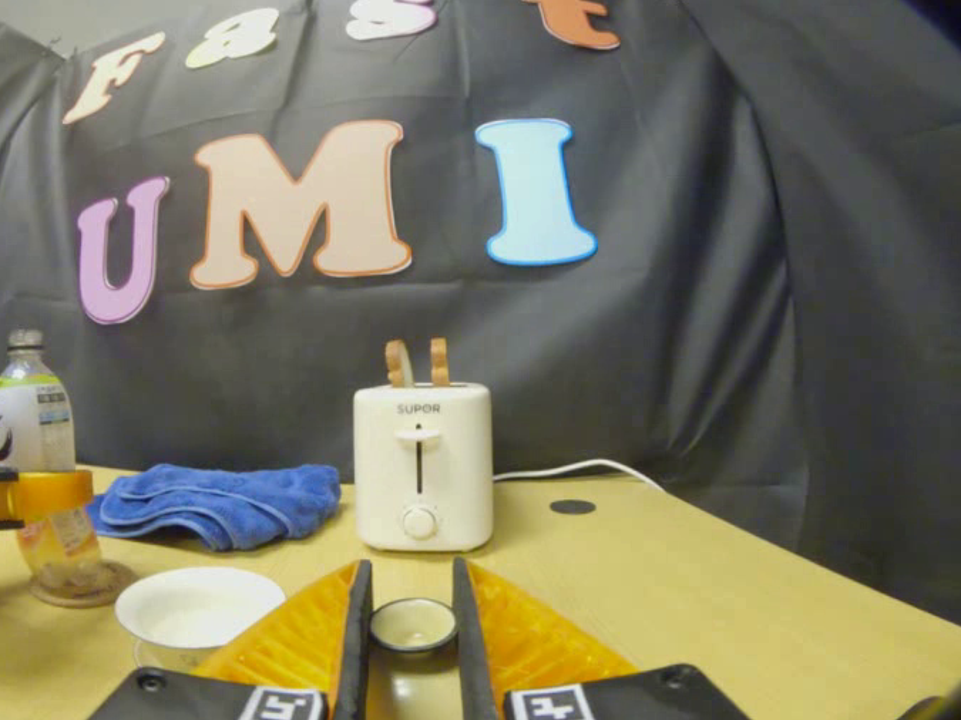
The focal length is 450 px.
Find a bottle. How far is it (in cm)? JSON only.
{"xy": [26, 407], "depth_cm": 23.5}
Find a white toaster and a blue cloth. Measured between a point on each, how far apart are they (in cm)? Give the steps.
White toaster: pixel (419, 424), depth ≈ 41.9 cm
Blue cloth: pixel (241, 510), depth ≈ 43.1 cm
Difference across the image ≈ 21.3 cm
Depth difference = 43.1 - 41.9 = 1.2 cm
Distance = √(difference across the image² + depth difference²) = √(21.3² + 1.2²) = 21.3 cm
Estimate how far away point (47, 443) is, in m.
0.250
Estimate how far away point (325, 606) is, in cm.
11.1
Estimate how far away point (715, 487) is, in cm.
69.1
